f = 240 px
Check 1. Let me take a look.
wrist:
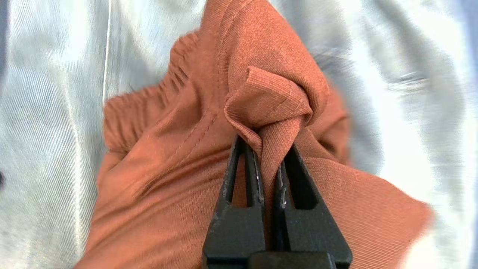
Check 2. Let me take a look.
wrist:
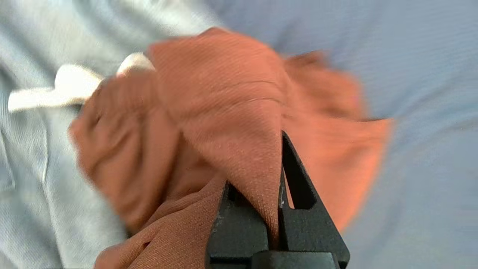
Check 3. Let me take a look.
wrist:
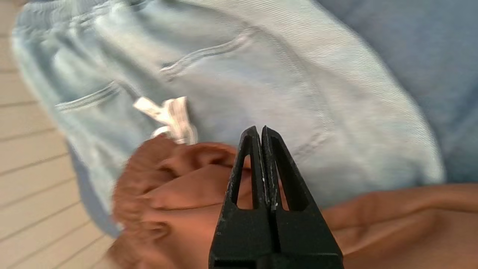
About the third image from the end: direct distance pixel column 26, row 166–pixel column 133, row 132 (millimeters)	87
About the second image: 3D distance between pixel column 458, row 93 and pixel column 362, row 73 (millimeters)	126
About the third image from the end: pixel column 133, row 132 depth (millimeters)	185
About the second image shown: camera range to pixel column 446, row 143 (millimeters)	280
